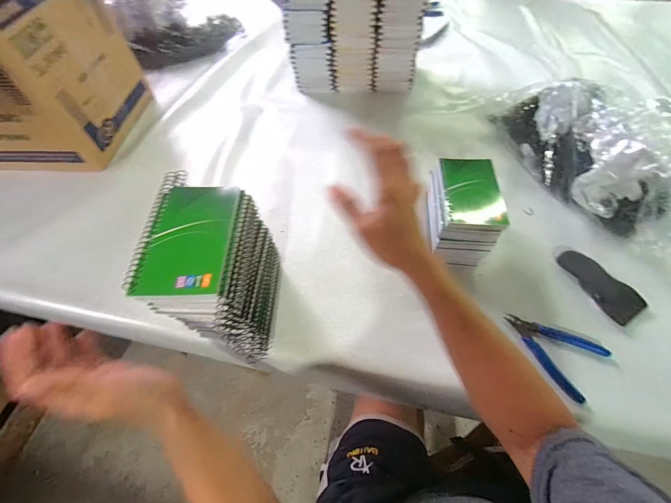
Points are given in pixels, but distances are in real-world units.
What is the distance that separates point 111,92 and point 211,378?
914 millimetres

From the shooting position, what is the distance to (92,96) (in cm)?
59.2

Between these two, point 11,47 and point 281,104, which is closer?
point 11,47

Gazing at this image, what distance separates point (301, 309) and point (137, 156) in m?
0.518

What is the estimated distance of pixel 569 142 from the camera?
49.1cm

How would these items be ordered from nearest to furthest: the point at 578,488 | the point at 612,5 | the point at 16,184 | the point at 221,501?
the point at 578,488
the point at 221,501
the point at 16,184
the point at 612,5

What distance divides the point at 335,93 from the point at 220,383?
39.94 inches

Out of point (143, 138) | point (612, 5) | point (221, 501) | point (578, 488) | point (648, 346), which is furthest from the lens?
point (612, 5)

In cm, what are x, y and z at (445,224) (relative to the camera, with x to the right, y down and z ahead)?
(15.2, -3.8, 42.7)

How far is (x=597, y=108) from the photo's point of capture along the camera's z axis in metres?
0.479

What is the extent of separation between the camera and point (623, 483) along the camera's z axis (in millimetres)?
213

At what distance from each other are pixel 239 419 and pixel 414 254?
106.2 cm

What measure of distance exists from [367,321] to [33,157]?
687 mm

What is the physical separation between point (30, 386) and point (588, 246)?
697 millimetres

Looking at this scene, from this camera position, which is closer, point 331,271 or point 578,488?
point 578,488

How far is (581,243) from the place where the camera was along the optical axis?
510 mm

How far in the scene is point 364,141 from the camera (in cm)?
29.2

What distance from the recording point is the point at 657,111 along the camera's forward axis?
662mm

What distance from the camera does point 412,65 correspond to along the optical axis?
0.696m

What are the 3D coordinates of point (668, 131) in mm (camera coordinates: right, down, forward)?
(735, -266, 685)

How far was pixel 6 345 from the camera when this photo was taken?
0.243 m

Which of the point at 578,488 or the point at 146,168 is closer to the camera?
the point at 578,488

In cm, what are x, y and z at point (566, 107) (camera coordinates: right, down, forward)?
(37.6, -23.5, 50.6)
